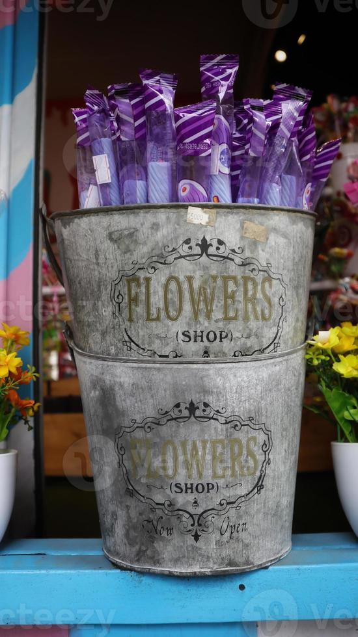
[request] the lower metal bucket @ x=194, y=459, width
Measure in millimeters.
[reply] 185
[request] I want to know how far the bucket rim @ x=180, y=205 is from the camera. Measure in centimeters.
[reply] 72.9
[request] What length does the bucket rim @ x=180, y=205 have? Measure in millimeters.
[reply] 221
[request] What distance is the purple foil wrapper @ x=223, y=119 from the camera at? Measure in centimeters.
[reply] 75.5
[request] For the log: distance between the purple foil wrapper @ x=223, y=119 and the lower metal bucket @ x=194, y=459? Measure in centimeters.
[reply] 28.8
